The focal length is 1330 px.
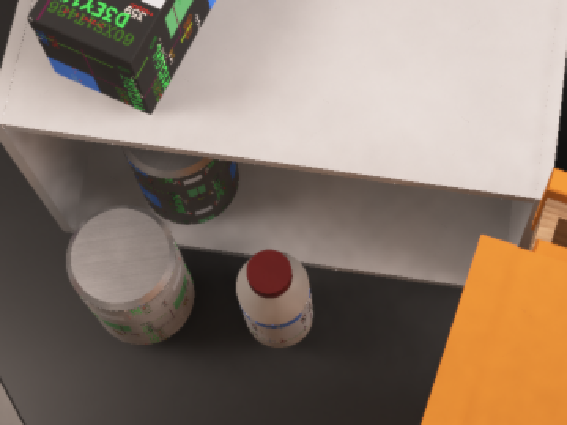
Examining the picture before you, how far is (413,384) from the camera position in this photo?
968 mm

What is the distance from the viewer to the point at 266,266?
0.881 meters

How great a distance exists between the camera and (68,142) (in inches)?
38.10

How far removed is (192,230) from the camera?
1007mm

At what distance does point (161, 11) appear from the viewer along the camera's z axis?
750 millimetres

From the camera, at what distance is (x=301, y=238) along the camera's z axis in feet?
3.280

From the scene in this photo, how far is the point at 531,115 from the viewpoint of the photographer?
797mm

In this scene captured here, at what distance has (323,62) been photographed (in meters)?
0.816

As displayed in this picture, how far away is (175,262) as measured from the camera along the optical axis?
0.899 m
